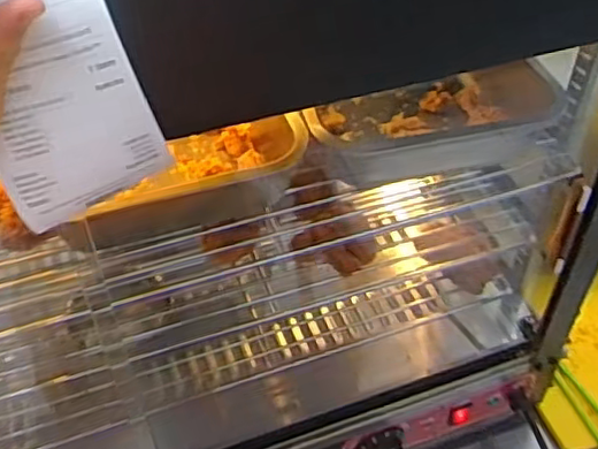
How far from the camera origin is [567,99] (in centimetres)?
59.1

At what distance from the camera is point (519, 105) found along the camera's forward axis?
0.62 m

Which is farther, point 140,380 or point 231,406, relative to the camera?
point 231,406

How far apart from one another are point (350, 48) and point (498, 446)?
19.71 inches

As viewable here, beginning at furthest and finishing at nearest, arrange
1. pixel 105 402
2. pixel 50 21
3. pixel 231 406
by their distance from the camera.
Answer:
pixel 231 406 → pixel 105 402 → pixel 50 21

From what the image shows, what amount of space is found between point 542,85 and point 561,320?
0.813ft

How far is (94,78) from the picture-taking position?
0.31 metres

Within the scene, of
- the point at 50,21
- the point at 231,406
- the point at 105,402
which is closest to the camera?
the point at 50,21

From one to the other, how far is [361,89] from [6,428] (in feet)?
1.61

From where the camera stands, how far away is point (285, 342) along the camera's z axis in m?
0.79

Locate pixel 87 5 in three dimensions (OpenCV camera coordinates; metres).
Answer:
(-0.090, -0.093, 0.296)

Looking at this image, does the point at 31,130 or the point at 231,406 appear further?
the point at 231,406

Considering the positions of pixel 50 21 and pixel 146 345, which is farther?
pixel 146 345

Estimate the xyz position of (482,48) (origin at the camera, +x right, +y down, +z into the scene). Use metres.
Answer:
(0.153, -0.147, 0.581)

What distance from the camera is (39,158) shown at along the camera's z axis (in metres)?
0.33

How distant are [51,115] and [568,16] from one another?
39.5 cm

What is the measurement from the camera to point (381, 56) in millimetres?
617

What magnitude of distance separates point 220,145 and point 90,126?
29.3cm

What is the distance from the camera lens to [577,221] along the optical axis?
1.957 feet

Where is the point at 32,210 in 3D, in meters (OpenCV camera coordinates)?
(-0.130, -0.007, 0.347)

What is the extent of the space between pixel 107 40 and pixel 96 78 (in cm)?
1.8

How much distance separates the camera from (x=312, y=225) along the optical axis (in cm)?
64.3

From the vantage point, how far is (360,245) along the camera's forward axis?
63.7 centimetres
